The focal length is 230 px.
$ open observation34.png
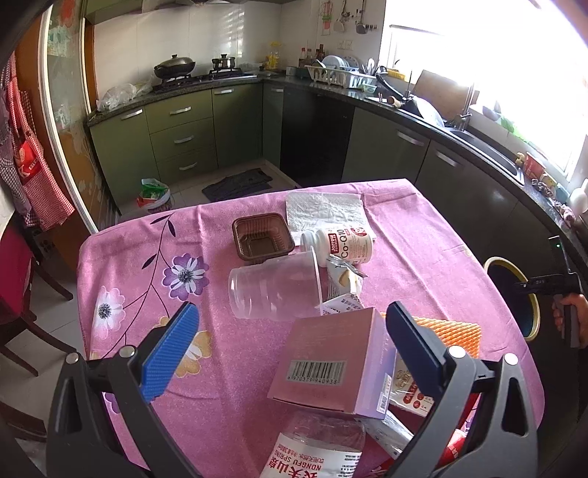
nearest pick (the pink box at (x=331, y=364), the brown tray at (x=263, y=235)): The pink box
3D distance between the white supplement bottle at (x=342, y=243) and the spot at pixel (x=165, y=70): 169.0 cm
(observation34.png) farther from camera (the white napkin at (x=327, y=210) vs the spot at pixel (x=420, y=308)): The white napkin at (x=327, y=210)
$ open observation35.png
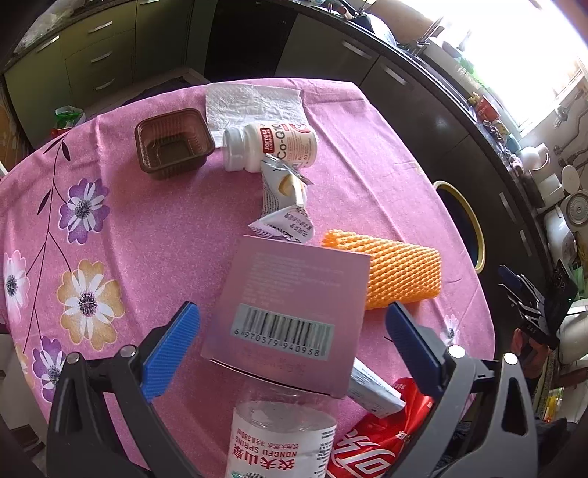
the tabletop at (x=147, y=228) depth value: 15.7 cm
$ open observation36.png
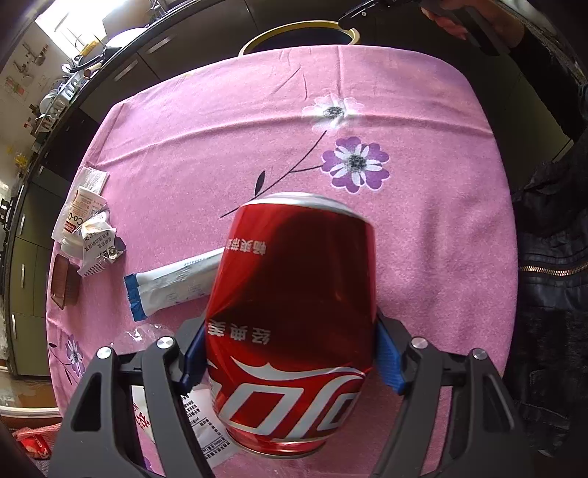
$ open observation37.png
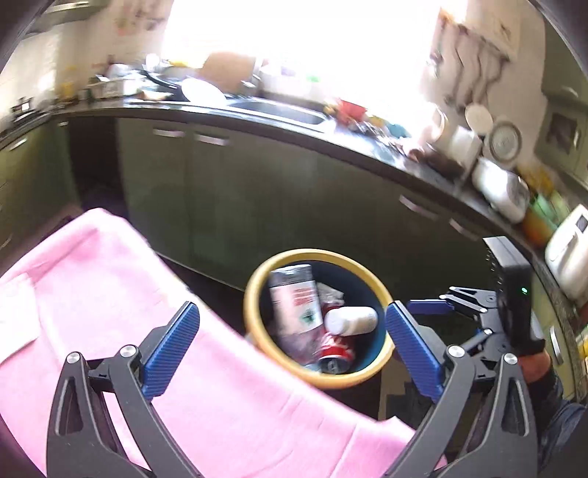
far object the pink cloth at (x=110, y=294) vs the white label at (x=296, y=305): The white label
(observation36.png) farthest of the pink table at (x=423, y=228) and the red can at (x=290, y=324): The pink table
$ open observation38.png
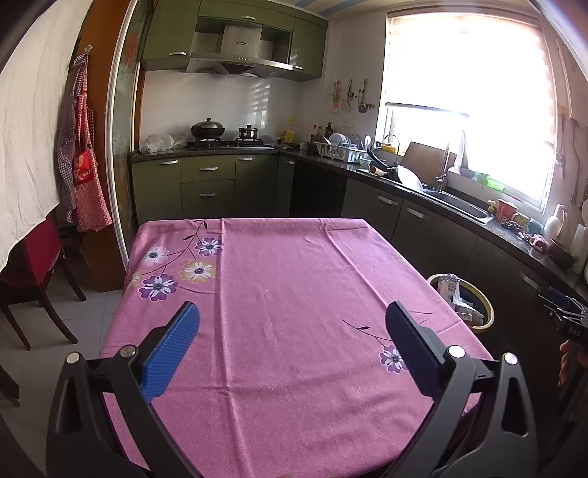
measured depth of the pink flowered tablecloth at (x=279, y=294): 36.3 cm
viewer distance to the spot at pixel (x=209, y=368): 22.5 cm
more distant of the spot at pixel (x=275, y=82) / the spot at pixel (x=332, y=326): The spot at pixel (x=275, y=82)
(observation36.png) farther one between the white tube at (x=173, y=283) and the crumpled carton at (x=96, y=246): The crumpled carton
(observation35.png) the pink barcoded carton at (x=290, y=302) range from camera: 10.5 cm
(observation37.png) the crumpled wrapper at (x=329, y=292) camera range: 39.2 cm
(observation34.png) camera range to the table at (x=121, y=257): 25.3 cm
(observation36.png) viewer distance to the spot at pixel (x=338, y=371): 7.5 cm
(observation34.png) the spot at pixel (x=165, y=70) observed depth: 103.4 cm
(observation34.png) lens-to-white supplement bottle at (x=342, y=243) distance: 25.3 cm
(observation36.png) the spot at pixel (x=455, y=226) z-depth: 11.7 cm
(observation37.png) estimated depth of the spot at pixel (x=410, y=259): 65.3 cm
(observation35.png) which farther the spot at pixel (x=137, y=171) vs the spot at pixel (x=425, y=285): The spot at pixel (x=425, y=285)
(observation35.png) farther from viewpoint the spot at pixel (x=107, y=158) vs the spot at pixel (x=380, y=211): The spot at pixel (x=380, y=211)
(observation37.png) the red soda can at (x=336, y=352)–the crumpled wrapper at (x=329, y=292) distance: 12.0 cm
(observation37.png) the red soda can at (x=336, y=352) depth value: 29.5 cm
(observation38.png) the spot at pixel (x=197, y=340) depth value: 25.8 cm
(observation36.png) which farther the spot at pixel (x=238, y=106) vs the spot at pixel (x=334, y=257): The spot at pixel (x=238, y=106)
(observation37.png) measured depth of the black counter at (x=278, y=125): 52.9 cm
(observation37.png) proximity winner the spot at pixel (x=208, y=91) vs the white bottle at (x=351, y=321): The white bottle at (x=351, y=321)
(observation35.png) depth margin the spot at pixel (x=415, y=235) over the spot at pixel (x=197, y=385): 12.6 cm
